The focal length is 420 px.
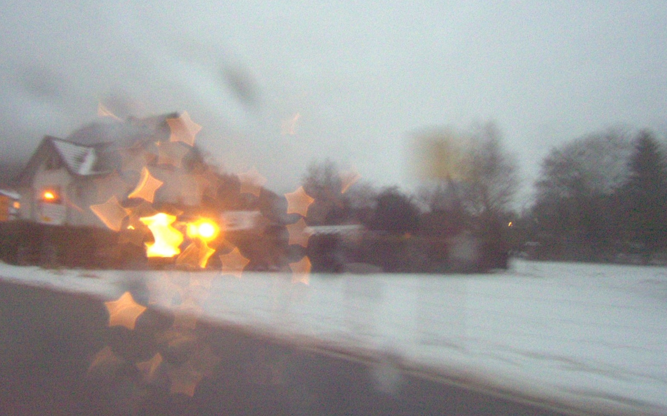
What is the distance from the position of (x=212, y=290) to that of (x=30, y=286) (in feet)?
21.8

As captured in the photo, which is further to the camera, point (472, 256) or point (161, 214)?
point (161, 214)

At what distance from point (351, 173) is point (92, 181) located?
66.2 ft

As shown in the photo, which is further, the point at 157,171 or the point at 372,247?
the point at 157,171

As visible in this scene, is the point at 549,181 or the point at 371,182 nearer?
the point at 371,182

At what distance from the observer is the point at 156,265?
2394 centimetres

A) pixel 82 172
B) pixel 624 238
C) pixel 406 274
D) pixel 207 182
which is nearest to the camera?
pixel 406 274

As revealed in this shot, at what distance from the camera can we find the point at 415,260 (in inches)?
1065

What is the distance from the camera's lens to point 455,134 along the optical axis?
17.7 ft

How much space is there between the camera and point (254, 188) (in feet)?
183

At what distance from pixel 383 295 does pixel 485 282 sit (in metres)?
7.80

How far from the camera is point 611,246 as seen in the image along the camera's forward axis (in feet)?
153

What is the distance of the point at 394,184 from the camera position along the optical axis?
3596 centimetres

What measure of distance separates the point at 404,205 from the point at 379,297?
17654 mm

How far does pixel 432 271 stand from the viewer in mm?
27252

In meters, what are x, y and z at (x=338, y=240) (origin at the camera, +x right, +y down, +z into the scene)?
(0.31, 2.01, 26.53)

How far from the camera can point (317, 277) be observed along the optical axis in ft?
81.8

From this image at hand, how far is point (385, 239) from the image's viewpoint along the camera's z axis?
88.5 feet

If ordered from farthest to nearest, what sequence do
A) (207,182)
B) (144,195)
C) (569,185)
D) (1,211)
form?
(569,185) > (207,182) > (144,195) > (1,211)

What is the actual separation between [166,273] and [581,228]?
153 feet

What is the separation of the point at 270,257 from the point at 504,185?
1865 cm

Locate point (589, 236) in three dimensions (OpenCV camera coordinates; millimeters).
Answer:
(29560, 3240, 49811)

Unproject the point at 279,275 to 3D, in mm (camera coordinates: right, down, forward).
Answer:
(-3222, 3929, 24914)
